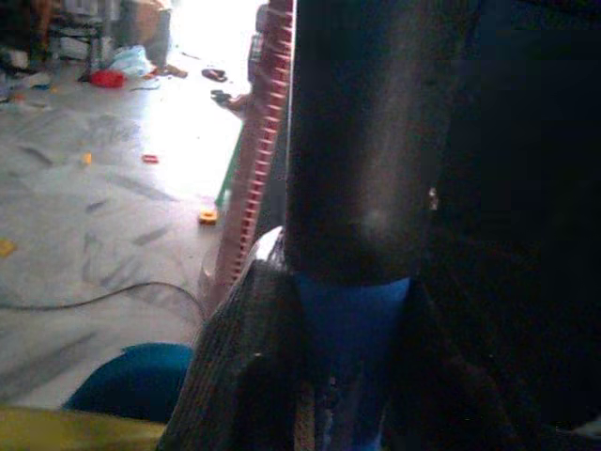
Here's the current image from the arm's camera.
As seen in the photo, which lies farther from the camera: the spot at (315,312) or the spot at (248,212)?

the spot at (248,212)

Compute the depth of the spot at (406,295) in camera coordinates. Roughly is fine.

7 centimeters

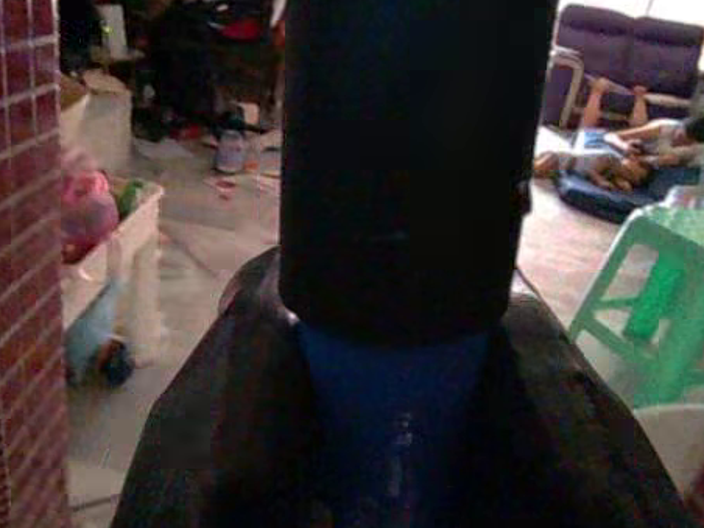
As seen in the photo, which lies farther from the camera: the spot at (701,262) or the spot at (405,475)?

the spot at (701,262)

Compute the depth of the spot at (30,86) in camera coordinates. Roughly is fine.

62 centimeters

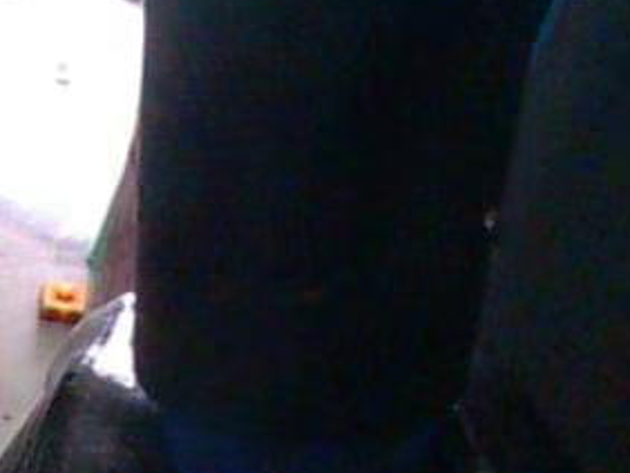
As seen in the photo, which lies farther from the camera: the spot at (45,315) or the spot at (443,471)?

the spot at (45,315)

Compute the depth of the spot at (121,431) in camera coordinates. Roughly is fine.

6 centimeters

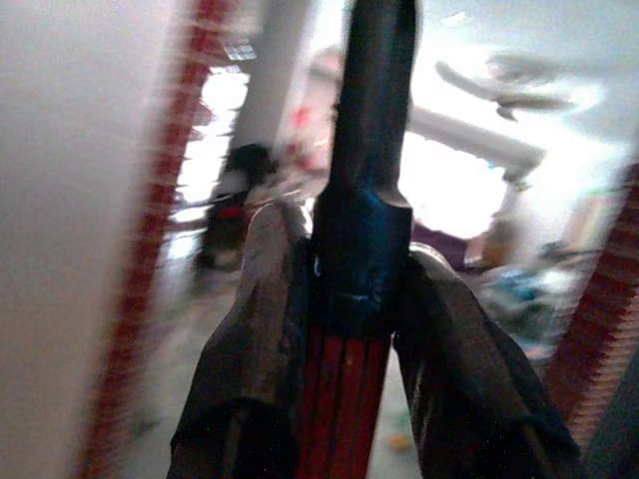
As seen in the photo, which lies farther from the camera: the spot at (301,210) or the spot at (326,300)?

the spot at (301,210)

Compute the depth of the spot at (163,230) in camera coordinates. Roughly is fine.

69 centimeters

